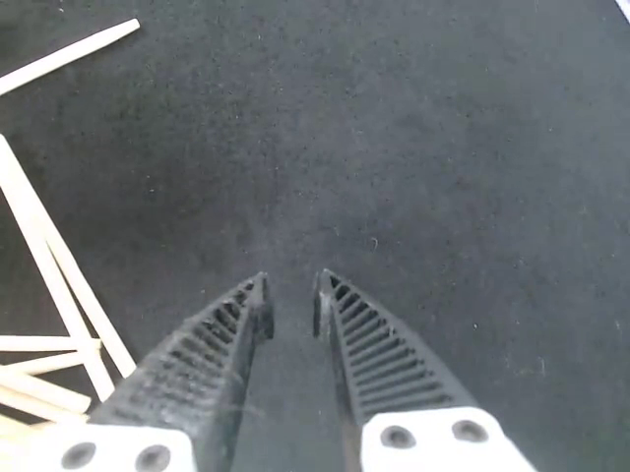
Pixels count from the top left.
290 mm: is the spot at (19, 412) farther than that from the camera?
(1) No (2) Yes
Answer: (1)
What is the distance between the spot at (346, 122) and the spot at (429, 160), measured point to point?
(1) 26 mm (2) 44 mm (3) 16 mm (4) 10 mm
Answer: (2)
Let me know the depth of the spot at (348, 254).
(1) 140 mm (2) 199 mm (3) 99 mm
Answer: (2)
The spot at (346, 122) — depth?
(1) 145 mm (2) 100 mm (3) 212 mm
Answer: (3)
